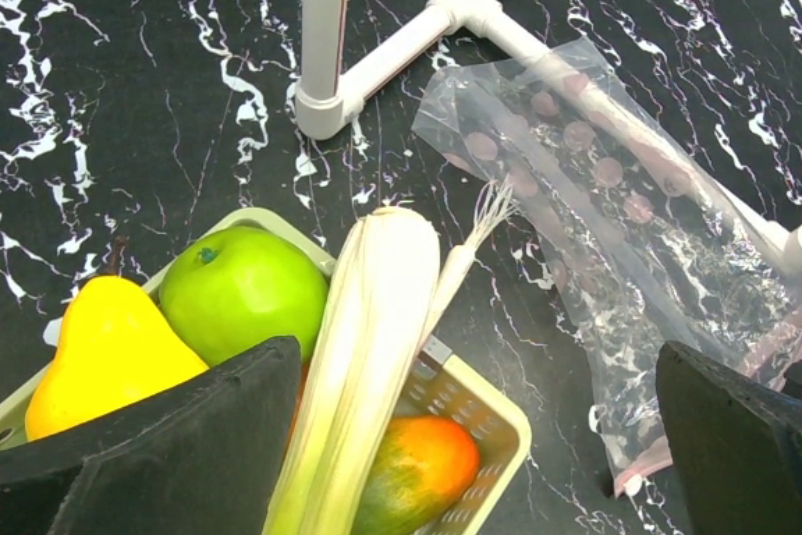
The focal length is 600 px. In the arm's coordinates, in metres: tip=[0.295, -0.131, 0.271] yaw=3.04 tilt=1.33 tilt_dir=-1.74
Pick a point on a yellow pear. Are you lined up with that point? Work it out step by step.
Yellow pear: pixel (124, 358)
Spot straight below the gripper: (379, 468)
Error right in the image ≈ -0.115 m
Error up in the image ≈ 0.028 m
Image right, in the arm's axes = (cos(yaw), sin(yaw)) = (cos(3.04), sin(3.04)) = (-0.995, 0.101)
Image up, in the arm's axes = (-sin(yaw), cos(yaw)) = (-0.101, -0.995)
Move = error right · image right + error up · image up = -0.115 · (-0.995, 0.101) + 0.028 · (-0.101, -0.995) = (0.112, -0.039) m
New position = tip + move = (0.295, -0.131) + (0.112, -0.039) = (0.407, -0.170) m
Distance to move = √(0.112² + (-0.039)²) = 0.119 m
Lined up (within 0.02 m)? 0.119 ≥ 0.02, so no
